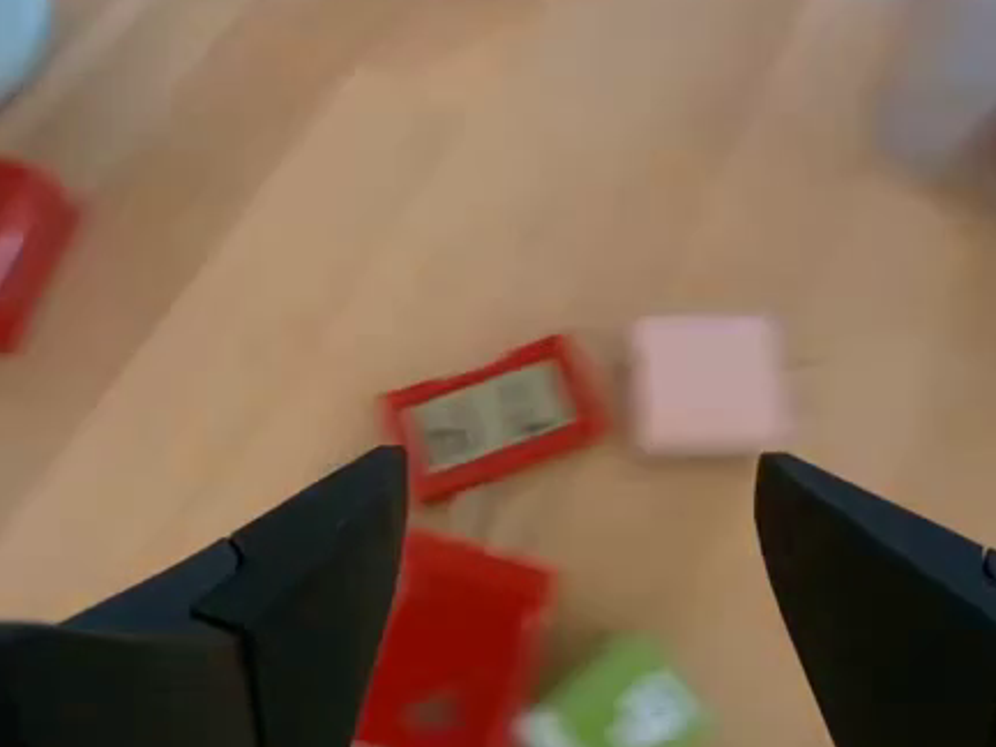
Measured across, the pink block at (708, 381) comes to 4.8 cm.
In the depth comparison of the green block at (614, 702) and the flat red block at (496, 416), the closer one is the green block.
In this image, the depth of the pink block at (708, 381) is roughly 22.4 cm.
